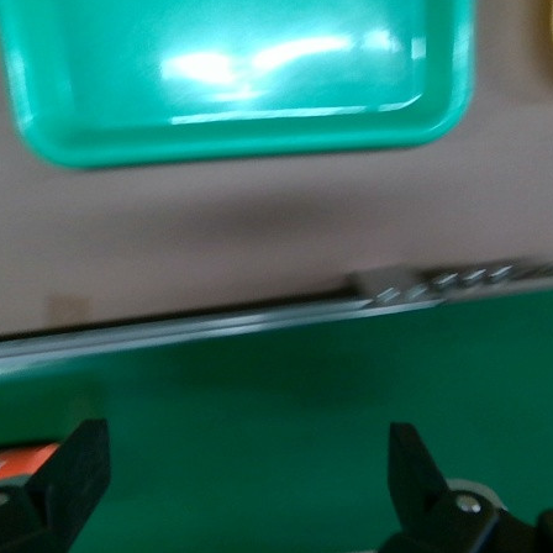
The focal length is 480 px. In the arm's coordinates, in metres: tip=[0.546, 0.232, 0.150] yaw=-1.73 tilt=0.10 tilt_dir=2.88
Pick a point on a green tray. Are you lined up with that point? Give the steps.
Green tray: at (140, 62)
Where the gripper would land: (263, 342)
Offset right in the image ≈ -0.072 m
Offset up in the image ≈ 0.148 m
Image right, in the arm's axes = (cos(yaw), sin(yaw)) = (cos(-1.73), sin(-1.73)) = (-0.159, -0.987)
Image up, in the arm's axes = (-sin(yaw), cos(yaw)) = (0.987, -0.159)
Move = offset right × image right + offset up × image up = -0.072 × (-0.159, -0.987) + 0.148 × (0.987, -0.159) = (0.158, 0.048) m
Target = tip + move = (0.546, 0.232) + (0.158, 0.048) = (0.704, 0.280) m
Length of the move = √(0.158² + 0.048²) = 0.165 m
Lined up (within 0.02 m)? 0.165 ≥ 0.02, so no
